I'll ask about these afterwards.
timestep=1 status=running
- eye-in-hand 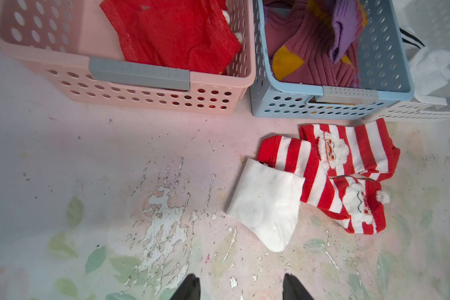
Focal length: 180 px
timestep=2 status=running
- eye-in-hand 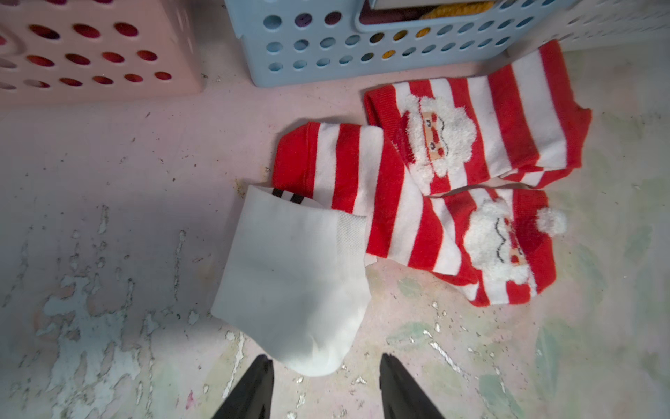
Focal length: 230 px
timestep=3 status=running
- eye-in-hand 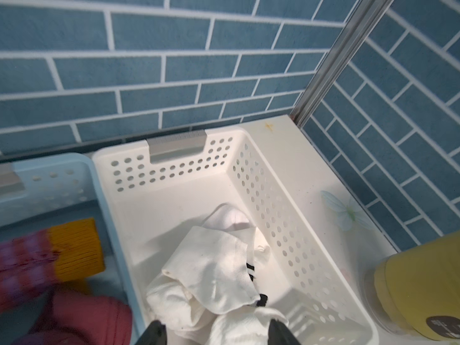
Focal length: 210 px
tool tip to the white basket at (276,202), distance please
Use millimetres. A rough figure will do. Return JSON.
{"estimate_mm": 210}
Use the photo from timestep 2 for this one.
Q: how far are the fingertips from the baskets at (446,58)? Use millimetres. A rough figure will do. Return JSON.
{"estimate_mm": 192}
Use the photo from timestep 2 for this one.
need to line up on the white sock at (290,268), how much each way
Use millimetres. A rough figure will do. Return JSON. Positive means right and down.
{"right_mm": -22, "down_mm": -6}
